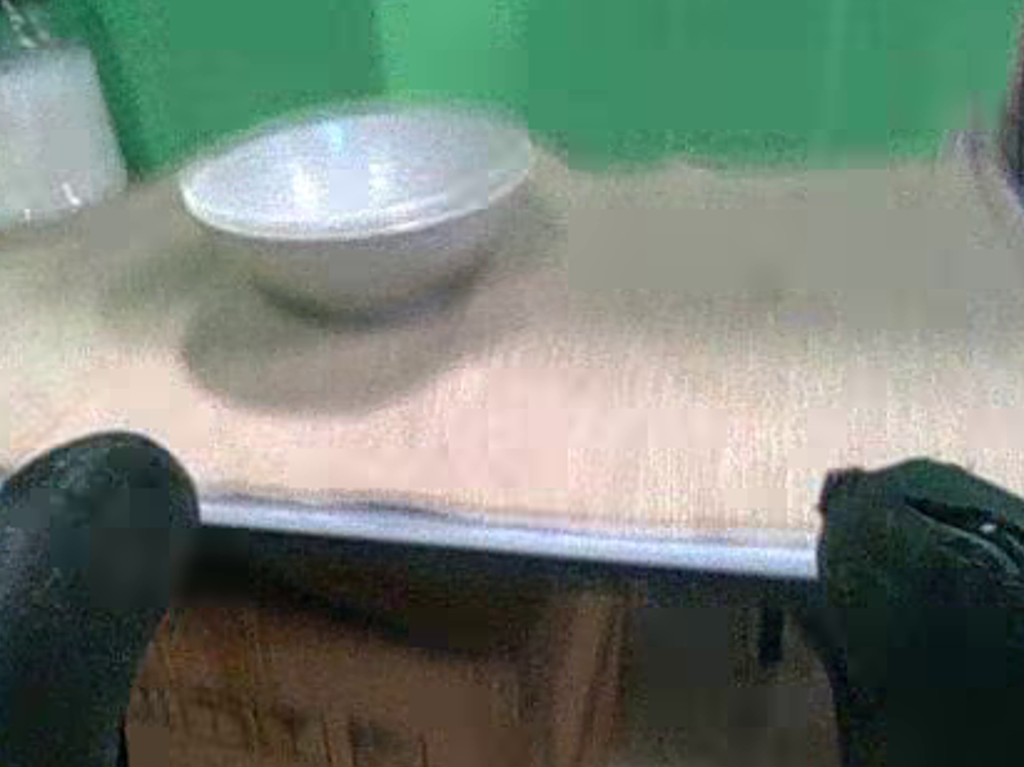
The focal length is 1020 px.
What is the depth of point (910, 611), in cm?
8.3
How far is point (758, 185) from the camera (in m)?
0.553
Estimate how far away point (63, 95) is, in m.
0.598
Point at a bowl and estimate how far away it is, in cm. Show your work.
Position in the image: (384, 227)
Edges: (223, 242), (529, 173)
Apparent size = sqrt((529 - 223)^2 + (242 - 173)^2) = 314 px
Actual size ≈ 13.4 cm
Depth = focal length * actual size / apparent size = 1020 * 13.4 / 314 = 43.5 cm
